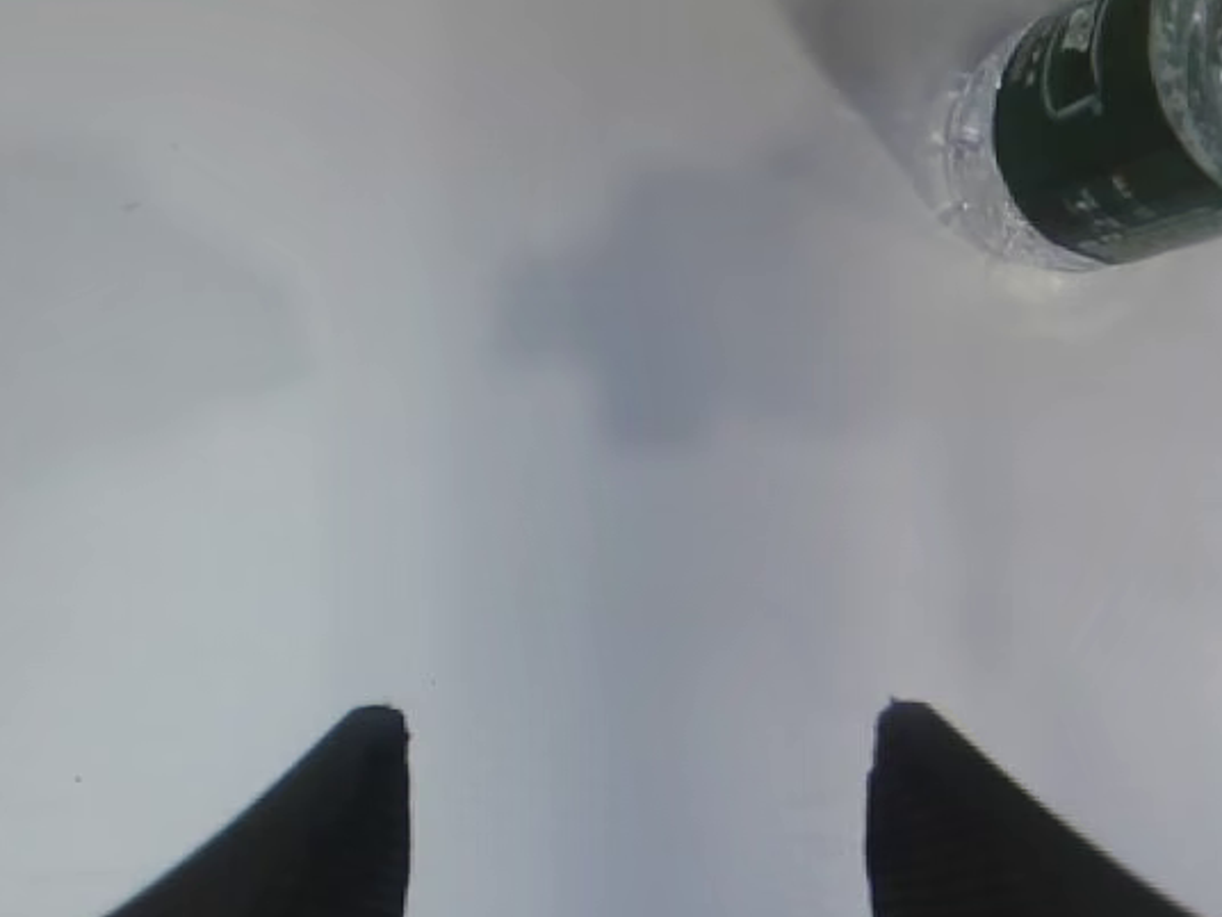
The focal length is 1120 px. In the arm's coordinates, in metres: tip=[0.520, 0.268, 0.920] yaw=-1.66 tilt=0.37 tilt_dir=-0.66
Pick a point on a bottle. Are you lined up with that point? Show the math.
Bottle: pixel (1170, 115)
Spot straight below the gripper: (511, 600)
Error right in the image ≈ 0.099 m
Error up in the image ≈ 0.090 m
Image right, in the arm's axes = (cos(yaw), sin(yaw)) = (cos(-1.66), sin(-1.66)) = (-0.089, -0.996)
Image up, in the arm's axes = (-sin(yaw), cos(yaw)) = (0.996, -0.089)
Move = error right * image right + error up * image up = 0.099 * (-0.089, -0.996) + 0.090 * (0.996, -0.089) = (0.081, -0.107) m
New position = tip + move = (0.520, 0.268) + (0.081, -0.107) = (0.601, 0.161) m
Length of the move = sqrt(0.081^2 + (-0.107)^2) = 0.134 m
Lined up (within 0.02 m)? 0.134 >= 0.02, so no
